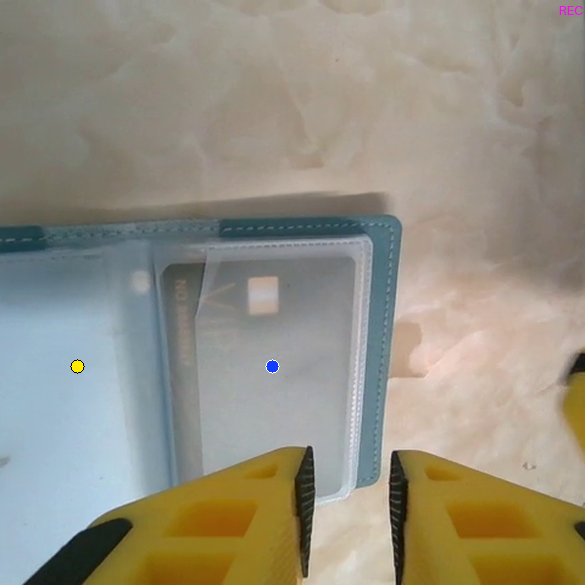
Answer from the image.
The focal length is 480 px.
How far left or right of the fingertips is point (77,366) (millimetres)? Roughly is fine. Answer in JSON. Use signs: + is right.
{"right_mm": -68}
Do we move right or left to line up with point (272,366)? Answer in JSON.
{"result": "left"}
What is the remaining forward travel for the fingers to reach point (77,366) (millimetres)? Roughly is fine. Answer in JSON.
{"result_mm": 29}
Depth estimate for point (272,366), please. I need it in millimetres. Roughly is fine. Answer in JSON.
{"result_mm": 142}
